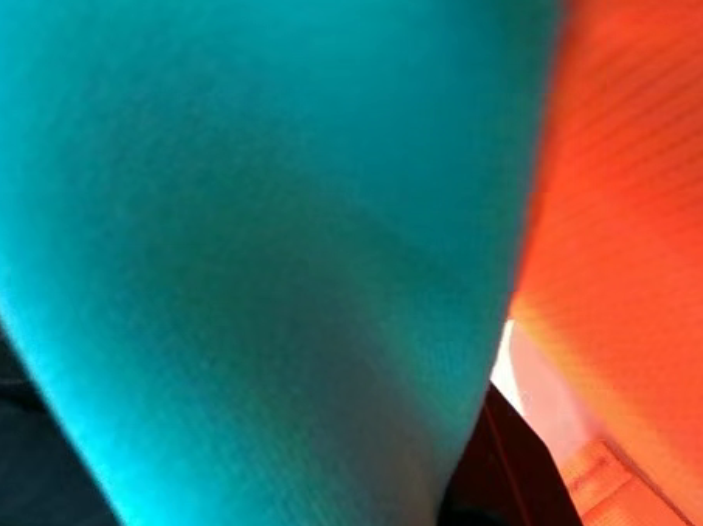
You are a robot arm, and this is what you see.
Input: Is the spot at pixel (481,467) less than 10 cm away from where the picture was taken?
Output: yes
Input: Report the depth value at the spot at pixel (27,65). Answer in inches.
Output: 1.9 in
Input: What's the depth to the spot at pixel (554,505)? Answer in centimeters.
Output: 6.5 cm
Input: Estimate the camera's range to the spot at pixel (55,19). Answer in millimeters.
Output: 48 mm
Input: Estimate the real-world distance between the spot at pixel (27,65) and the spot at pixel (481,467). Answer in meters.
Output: 0.057 m
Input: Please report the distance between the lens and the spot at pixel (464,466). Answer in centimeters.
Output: 6.4 cm
